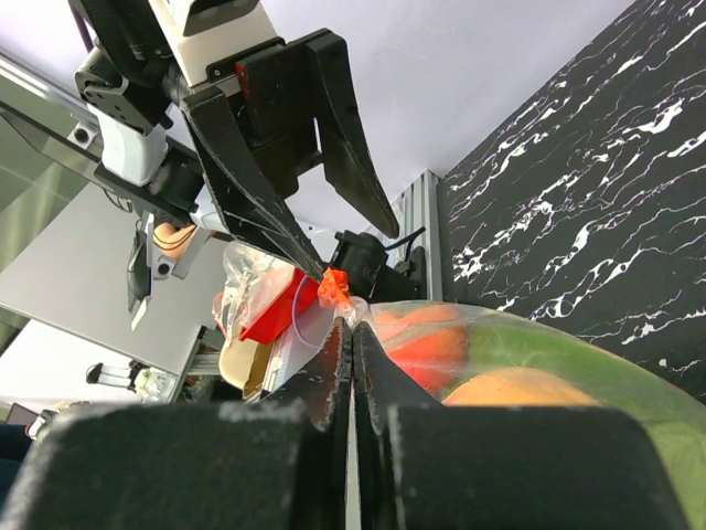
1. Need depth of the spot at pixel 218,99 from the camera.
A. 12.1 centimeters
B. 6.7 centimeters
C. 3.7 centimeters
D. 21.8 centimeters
D. 21.8 centimeters
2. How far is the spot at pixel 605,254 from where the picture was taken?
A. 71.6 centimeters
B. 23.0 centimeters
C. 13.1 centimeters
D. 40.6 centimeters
D. 40.6 centimeters
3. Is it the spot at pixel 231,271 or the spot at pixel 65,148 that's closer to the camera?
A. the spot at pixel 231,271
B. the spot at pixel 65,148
B. the spot at pixel 65,148
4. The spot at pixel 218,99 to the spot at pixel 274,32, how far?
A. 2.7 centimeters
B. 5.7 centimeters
B. 5.7 centimeters
